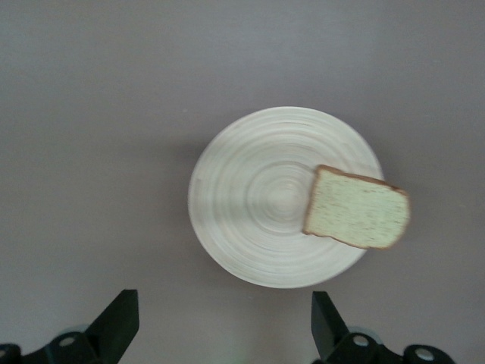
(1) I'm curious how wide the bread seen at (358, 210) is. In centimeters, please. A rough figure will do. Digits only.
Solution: 14
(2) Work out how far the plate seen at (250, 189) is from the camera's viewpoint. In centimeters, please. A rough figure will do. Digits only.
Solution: 47
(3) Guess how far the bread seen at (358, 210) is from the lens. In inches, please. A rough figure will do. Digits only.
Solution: 17
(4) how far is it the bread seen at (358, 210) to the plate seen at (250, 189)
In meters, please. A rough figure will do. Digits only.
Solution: 0.17
